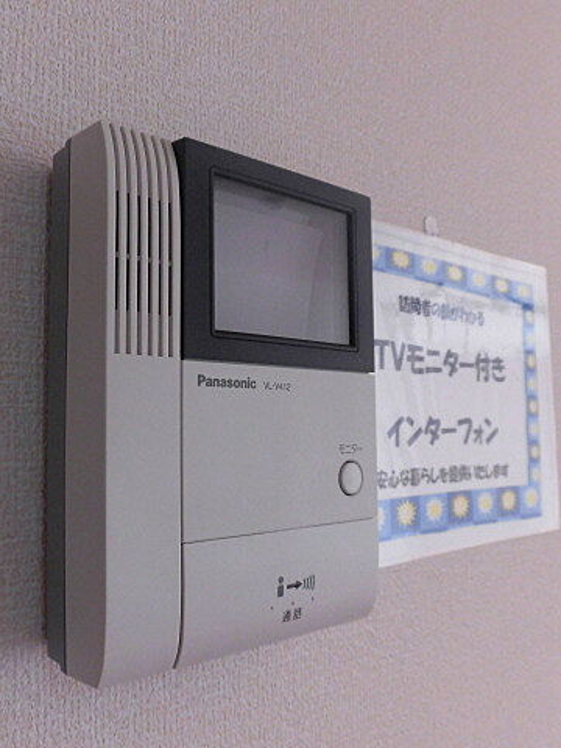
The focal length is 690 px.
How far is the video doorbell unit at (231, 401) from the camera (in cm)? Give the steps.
Endpoints: (115, 124), (111, 686)
Actual size ≈ 24.7 cm
Size in the image = √((115 − 111)² + (686 − 124)²) = 562 px
Depth = focal length × actual size ÷ size in the image = 690 × 24.7 ÷ 562 = 30.3 cm
